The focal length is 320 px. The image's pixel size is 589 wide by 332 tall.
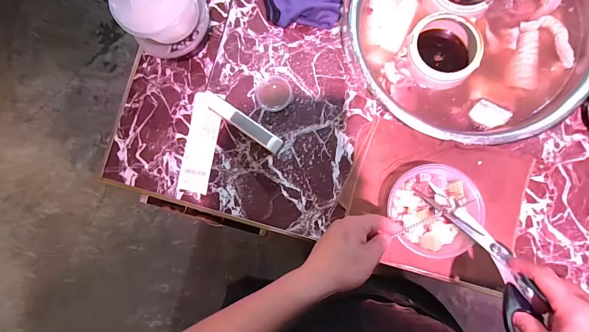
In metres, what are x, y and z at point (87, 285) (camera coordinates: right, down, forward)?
(-0.976, 0.562, 1.500)

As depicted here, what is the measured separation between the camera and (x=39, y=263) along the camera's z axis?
1.496m

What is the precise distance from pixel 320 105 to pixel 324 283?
333mm

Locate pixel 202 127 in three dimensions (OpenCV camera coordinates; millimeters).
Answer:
(-171, -72, 594)

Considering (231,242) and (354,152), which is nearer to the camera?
(354,152)

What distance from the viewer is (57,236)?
146.1 centimetres

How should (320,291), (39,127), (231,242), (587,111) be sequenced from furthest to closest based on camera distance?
(39,127) → (231,242) → (587,111) → (320,291)

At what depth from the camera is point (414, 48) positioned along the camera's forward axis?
55.7 centimetres

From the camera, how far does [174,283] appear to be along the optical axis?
1.363 metres

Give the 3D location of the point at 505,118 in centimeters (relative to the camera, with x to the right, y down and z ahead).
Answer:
(37.5, -8.5, 56.5)

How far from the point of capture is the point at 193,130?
596mm

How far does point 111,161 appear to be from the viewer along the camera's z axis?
0.605 meters

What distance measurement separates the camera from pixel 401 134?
55.4cm

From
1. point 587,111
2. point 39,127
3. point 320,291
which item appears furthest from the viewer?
point 39,127

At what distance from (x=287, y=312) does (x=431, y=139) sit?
37.6cm

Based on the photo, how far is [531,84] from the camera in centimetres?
57.5

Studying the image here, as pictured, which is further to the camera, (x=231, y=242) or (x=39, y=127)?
(x=39, y=127)

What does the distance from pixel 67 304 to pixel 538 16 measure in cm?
197.0

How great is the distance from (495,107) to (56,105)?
5.589ft

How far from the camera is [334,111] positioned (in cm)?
57.7

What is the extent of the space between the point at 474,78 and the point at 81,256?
169.5 centimetres

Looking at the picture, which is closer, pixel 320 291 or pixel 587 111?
pixel 320 291

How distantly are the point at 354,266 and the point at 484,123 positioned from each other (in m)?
0.395
